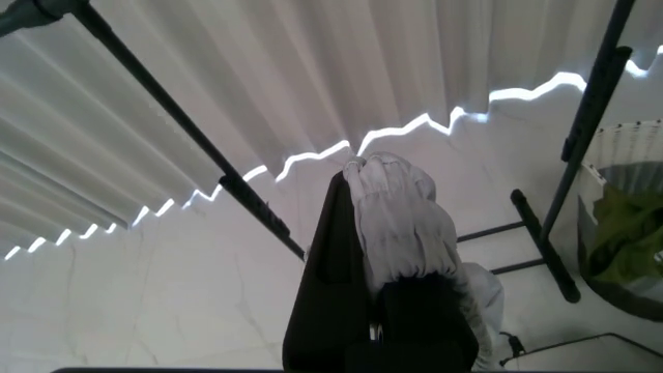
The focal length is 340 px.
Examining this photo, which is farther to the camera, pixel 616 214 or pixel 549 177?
pixel 549 177

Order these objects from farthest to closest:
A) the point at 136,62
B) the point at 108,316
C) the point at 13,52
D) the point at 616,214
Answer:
the point at 108,316 → the point at 13,52 → the point at 616,214 → the point at 136,62

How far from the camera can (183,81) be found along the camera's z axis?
47.48 inches

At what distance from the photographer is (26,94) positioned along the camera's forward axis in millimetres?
1156

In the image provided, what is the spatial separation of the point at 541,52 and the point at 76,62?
1.675 meters

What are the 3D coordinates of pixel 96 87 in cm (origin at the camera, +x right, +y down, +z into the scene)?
(-84.9, -36.6, 118.6)

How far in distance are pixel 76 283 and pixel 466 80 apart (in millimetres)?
2099

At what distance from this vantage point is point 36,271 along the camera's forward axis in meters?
1.813

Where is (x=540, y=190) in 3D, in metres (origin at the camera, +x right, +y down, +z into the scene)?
(0.760, 0.005, 1.209)

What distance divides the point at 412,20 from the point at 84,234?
1992 mm

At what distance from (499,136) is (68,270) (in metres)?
2.224

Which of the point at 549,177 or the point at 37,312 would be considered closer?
the point at 549,177

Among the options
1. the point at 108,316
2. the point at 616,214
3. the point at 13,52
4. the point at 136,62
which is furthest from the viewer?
the point at 108,316

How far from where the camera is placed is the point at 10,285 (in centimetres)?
182.2

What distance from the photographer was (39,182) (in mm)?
1464

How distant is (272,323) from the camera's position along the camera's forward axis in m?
1.258

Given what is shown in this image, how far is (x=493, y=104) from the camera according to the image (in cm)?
145.0

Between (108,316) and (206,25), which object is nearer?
(206,25)

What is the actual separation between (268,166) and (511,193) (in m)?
1.036

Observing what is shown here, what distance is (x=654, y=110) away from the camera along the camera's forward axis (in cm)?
122.6

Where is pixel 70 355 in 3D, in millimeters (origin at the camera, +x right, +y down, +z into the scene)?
(-1165, 746, 1467)

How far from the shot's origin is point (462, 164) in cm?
136.1

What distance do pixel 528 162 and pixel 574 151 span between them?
590mm
